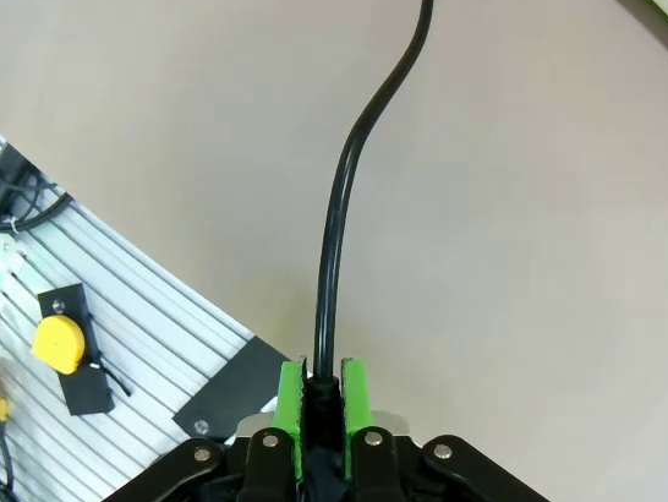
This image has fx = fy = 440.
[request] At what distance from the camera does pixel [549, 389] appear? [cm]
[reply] The camera is 29.9 centimetres from pixel [549, 389].
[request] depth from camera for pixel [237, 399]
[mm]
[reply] 424 millimetres from the camera.
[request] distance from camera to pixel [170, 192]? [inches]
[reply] The depth is 11.5 inches.
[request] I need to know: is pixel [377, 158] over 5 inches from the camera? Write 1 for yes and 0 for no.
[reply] 1
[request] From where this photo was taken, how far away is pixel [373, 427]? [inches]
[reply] Estimated at 4.1 inches.
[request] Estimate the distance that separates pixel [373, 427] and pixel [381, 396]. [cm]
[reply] It comes to 20.4 centimetres.
